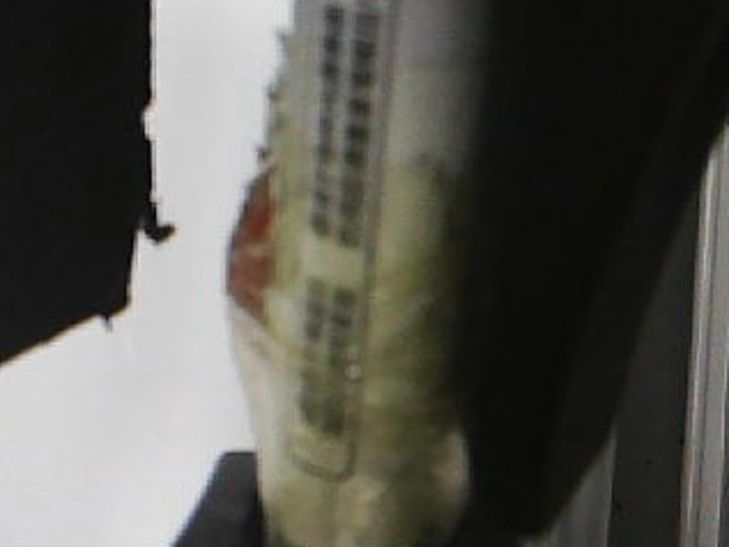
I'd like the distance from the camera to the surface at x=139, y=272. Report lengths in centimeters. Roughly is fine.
Looks like 24 cm.
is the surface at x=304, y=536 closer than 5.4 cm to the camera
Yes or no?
no
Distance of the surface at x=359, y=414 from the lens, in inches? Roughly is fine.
That's 3 in.
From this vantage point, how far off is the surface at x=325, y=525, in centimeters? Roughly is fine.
Estimated at 9 cm.
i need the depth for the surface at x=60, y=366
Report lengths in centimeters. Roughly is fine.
The camera is 23 cm from the surface at x=60, y=366.
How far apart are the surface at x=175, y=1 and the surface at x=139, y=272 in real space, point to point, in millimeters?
About 61 mm.
